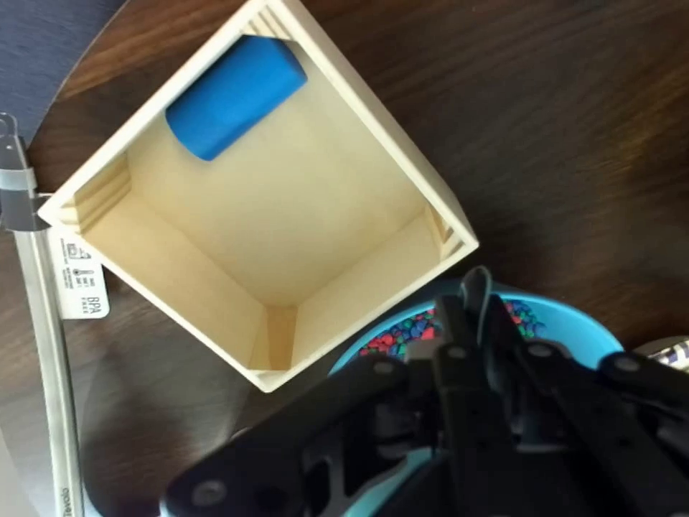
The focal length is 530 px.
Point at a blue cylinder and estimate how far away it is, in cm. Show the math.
Location: (237, 96)
Edge pixels: (178, 140), (288, 47)
Span in the image = √((288 − 178)² + (140 − 47)²) = 144 px
Real span ≈ 6.5 cm
Depth = focal length × real span ÷ span in the image = 530 × 6.5 ÷ 144 = 23.9 cm
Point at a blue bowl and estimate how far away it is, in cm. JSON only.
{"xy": [581, 330], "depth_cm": 27.5}
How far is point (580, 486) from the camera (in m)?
0.087
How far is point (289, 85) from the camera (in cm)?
23.2
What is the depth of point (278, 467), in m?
0.089
